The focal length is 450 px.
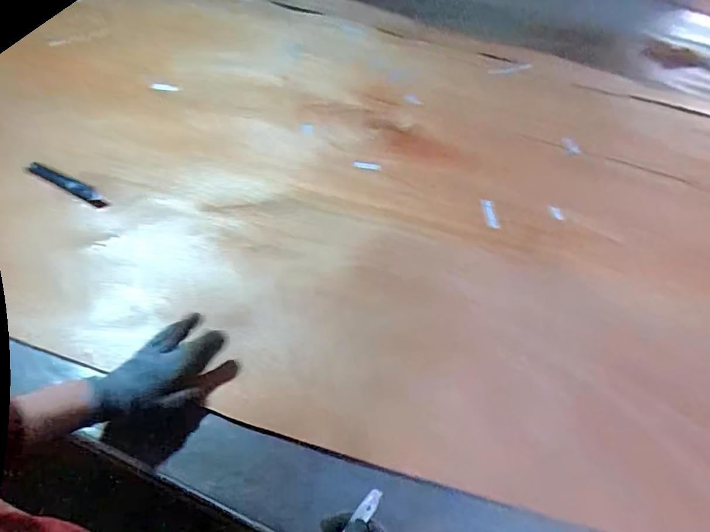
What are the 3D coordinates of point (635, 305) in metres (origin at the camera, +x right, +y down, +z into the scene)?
(0.410, 0.058, 0.661)

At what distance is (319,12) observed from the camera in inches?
44.55

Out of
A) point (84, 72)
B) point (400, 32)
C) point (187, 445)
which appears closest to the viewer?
point (187, 445)

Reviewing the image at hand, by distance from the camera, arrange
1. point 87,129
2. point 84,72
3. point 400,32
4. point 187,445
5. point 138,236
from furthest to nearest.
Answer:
point 400,32 → point 84,72 → point 87,129 → point 138,236 → point 187,445

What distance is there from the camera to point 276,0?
1145 mm

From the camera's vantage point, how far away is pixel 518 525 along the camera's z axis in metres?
0.51

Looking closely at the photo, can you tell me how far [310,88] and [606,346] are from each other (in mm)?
761

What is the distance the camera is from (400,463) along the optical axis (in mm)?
540

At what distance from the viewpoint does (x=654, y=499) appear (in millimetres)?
554

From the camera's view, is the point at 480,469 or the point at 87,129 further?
the point at 87,129

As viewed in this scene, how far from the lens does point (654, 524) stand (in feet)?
1.77

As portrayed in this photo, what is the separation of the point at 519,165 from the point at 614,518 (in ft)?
1.97

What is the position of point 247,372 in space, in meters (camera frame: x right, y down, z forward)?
(-0.140, 0.139, 0.589)

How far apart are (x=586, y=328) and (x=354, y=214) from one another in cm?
38.7

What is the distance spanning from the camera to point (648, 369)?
624mm

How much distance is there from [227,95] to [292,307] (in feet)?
1.70

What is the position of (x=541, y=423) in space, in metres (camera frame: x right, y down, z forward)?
(0.246, 0.208, 0.595)

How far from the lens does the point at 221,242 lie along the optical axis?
688mm

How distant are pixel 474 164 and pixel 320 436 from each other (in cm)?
55.2

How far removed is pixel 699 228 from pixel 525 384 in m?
0.47

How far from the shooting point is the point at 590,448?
1.920 feet

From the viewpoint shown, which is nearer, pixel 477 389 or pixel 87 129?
pixel 477 389
